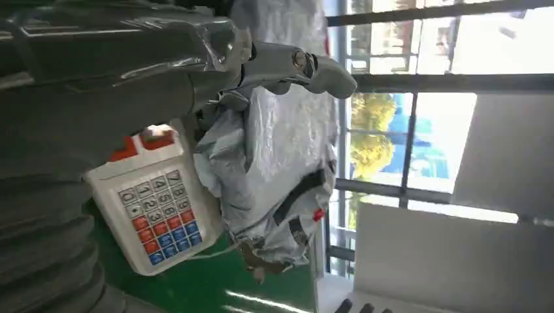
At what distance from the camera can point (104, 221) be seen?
0.864 feet

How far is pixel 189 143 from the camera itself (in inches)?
10.86
